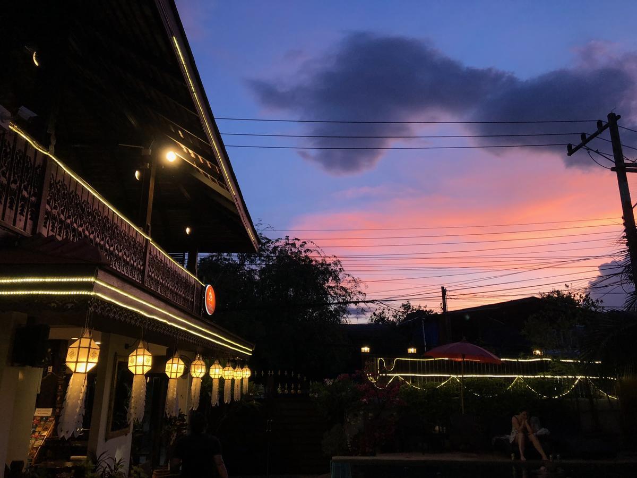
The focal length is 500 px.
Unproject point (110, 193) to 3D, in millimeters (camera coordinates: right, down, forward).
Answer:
(-5546, -1225, 13477)

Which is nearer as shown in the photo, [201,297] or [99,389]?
[99,389]

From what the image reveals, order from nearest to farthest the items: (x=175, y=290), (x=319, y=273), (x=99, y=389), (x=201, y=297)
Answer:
1. (x=99, y=389)
2. (x=175, y=290)
3. (x=201, y=297)
4. (x=319, y=273)

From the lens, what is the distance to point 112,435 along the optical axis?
31.7 ft

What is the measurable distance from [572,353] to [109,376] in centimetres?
1652

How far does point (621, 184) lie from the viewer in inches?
583

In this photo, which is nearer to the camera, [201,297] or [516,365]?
[201,297]

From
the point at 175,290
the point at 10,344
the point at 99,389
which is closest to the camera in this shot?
the point at 10,344

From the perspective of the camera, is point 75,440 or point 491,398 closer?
point 75,440

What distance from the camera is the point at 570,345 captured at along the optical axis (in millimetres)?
20484

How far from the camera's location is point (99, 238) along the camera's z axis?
7.36m

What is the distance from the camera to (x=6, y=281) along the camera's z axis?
496cm

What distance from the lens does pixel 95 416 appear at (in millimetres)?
9273

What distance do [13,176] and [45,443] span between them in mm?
7325

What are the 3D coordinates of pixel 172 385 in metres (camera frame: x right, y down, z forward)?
(-2.59, 2.60, 8.97)

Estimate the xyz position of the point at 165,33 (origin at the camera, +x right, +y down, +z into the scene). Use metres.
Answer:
(-1.94, -2.61, 6.42)

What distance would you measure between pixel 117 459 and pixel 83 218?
577 centimetres

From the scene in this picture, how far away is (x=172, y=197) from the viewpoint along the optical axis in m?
13.9

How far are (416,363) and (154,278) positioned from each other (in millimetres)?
9737

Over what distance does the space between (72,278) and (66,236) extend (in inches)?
72.9

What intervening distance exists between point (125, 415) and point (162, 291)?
275 cm

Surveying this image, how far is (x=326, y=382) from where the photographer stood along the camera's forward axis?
54.0ft

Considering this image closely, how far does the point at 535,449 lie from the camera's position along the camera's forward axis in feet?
40.8
